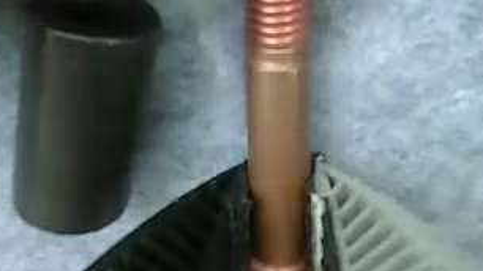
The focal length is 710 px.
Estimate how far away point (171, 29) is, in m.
0.108
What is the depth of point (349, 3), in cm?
10.8
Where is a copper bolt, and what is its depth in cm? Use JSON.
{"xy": [275, 13], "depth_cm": 10.1}
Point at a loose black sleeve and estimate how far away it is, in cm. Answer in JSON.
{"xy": [84, 107], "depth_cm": 9.7}
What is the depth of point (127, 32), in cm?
9.4
